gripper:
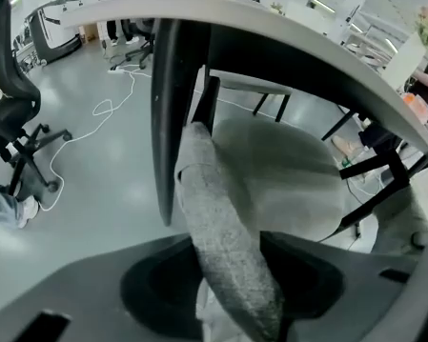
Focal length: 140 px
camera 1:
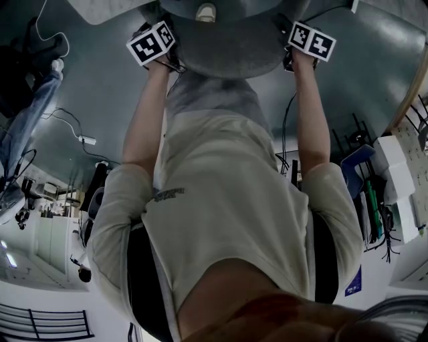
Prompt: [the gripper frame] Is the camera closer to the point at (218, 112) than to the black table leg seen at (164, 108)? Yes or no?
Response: No.

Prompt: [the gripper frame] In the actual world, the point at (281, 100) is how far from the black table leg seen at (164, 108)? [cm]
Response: 155.3

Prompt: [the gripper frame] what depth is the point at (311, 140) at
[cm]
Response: 40.6

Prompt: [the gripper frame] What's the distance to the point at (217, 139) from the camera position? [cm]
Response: 36.2

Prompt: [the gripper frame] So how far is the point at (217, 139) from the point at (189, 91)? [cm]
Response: 21.7

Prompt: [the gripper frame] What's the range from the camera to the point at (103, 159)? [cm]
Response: 77.1

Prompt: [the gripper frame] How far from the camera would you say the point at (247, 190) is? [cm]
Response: 27.7

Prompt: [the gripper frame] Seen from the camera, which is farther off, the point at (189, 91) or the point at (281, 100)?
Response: point at (281, 100)

